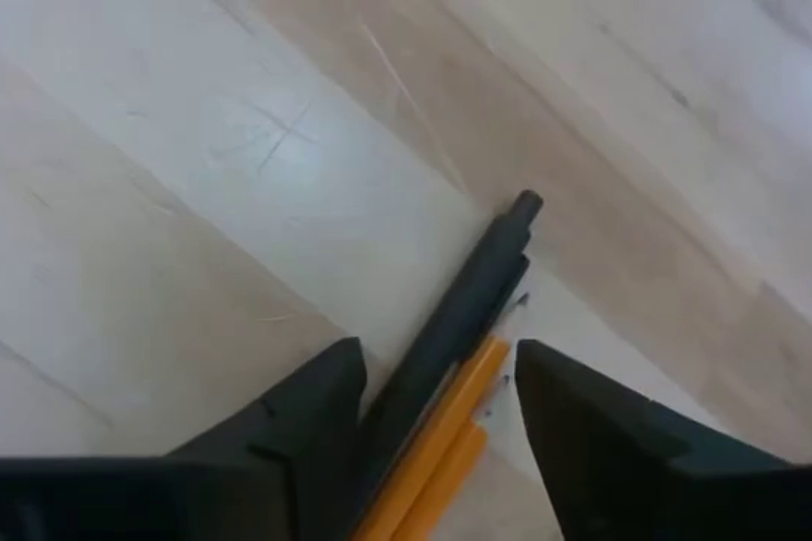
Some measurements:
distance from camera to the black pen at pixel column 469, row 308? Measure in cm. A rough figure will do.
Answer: Around 11 cm.
